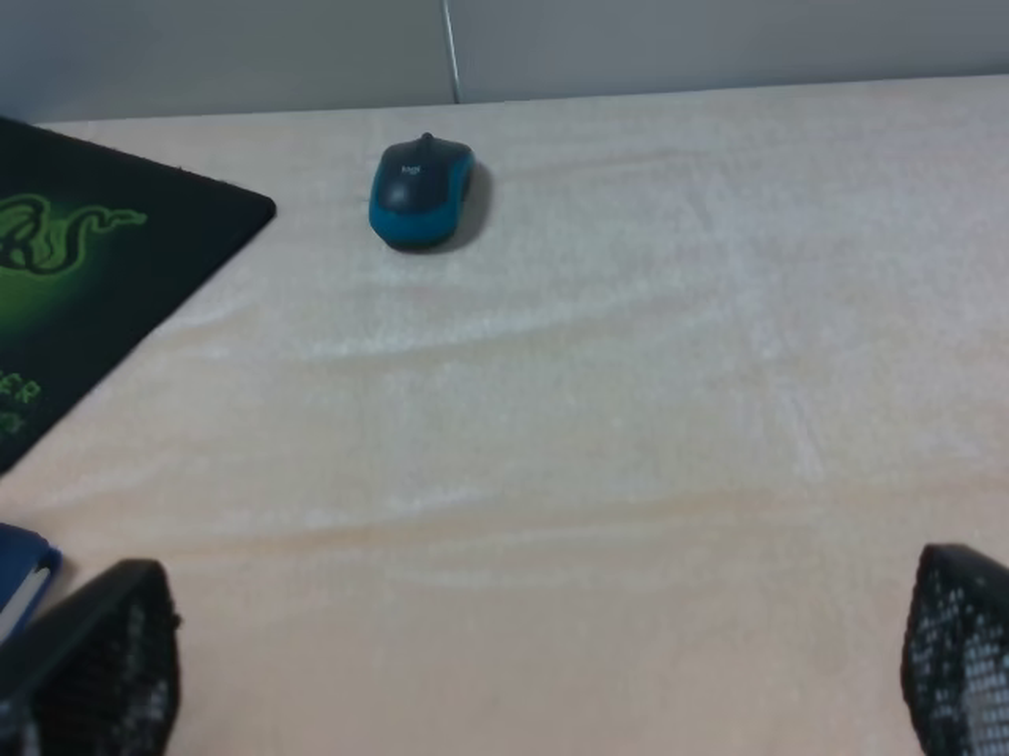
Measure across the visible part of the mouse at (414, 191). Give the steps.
Real size: about 5.3 cm
Endpoints: (373, 180), (462, 204)
Apparent size = sqrt((462 - 373)^2 + (204 - 180)^2) = 92 px
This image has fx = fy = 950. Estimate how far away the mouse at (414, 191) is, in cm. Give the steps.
Depth = focal length * real size / apparent size = 950 * 5.3 / 92 = 54.7 cm
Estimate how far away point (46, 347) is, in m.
0.53
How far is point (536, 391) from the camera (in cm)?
48.2
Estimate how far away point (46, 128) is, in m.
0.69
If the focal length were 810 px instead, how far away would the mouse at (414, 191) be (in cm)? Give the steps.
Depth = focal length * real size / apparent size = 810 * 5.3 / 92 = 46.7 cm
